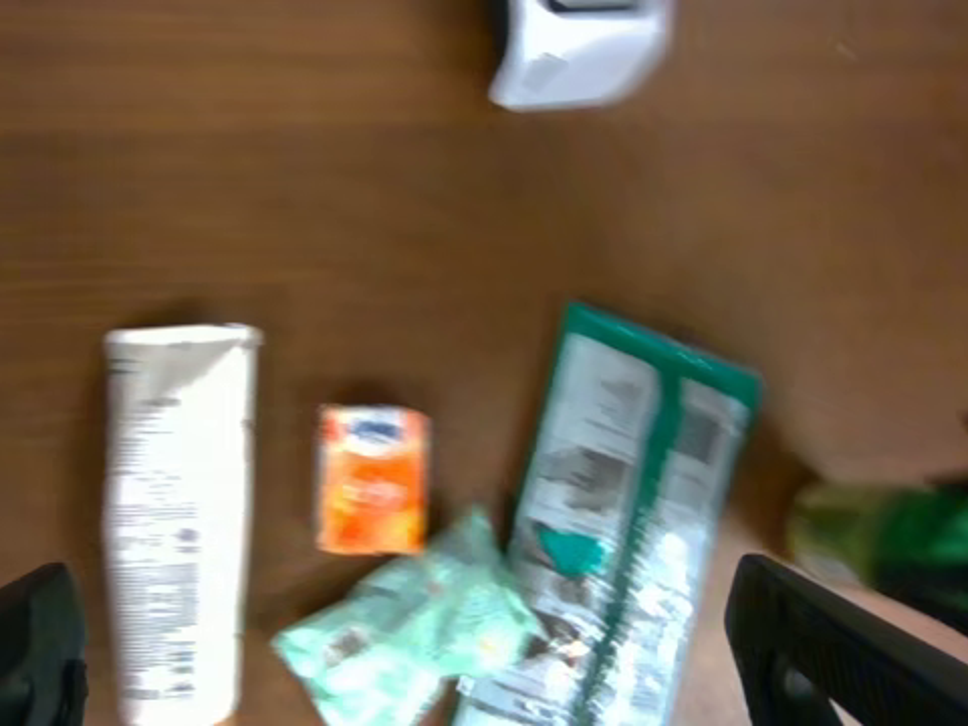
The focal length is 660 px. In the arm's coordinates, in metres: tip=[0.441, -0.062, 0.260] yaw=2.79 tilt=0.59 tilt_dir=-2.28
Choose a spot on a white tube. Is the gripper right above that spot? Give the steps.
White tube: pixel (180, 380)
Spot straight below the gripper: (293, 469)
Offset right in the picture ≈ -0.057 m
Offset up in the picture ≈ 0.046 m
Picture right, in the arm's axes = (cos(yaw), sin(yaw)) = (cos(2.79), sin(2.79)) = (-0.939, 0.344)
Picture up, in the arm's axes = (-sin(yaw), cos(yaw)) = (-0.344, -0.939)
Move = offset right × picture right + offset up × picture up = -0.057 × (-0.939, 0.344) + 0.046 × (-0.344, -0.939) = (0.038, -0.063) m
Goal = tip + move = (0.441, -0.062) + (0.038, -0.063) = (0.479, -0.125) m
Distance to move = √(0.038² + (-0.063)²) = 0.074 m
Lined up (within 0.02 m)? 0.074 ≥ 0.02, so no
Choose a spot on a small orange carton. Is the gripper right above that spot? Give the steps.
Small orange carton: pixel (374, 436)
Spot straight below the gripper: (293, 469)
Offset right in the picture ≈ 0.039 m
Offset up in the picture ≈ 0.019 m
Picture right, in the arm's axes = (cos(yaw), sin(yaw)) = (cos(2.79), sin(2.79)) = (-0.939, 0.344)
Picture up, in the arm's axes = (-sin(yaw), cos(yaw)) = (-0.344, -0.939)
Move = offset right × picture right + offset up × picture up = 0.039 × (-0.939, 0.344) + 0.019 × (-0.344, -0.939) = (-0.043, -0.004) m
Goal = tip + move = (0.441, -0.062) + (-0.043, -0.004) = (0.398, -0.066) m
Distance to move = √((-0.043)² + (-0.004)²) = 0.043 m
Lined up (within 0.02 m)? 0.043 ≥ 0.02, so no
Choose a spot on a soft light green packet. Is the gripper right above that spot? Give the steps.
Soft light green packet: pixel (432, 624)
Spot straight below the gripper: (293, 469)
Offset right in the picture ≈ 0.070 m
Offset up in the picture ≈ -0.077 m
Picture right, in the arm's axes = (cos(yaw), sin(yaw)) = (cos(2.79), sin(2.79)) = (-0.939, 0.344)
Picture up, in the arm's axes = (-sin(yaw), cos(yaw)) = (-0.344, -0.939)
Move = offset right × picture right + offset up × picture up = 0.070 × (-0.939, 0.344) + (-0.077) × (-0.344, -0.939) = (-0.039, 0.096) m
Goal = tip + move = (0.441, -0.062) + (-0.039, 0.096) = (0.402, 0.034) m
Distance to move = √((-0.039)² + 0.096²) = 0.104 m
Lined up (within 0.02 m)? 0.104 ≥ 0.02, so no
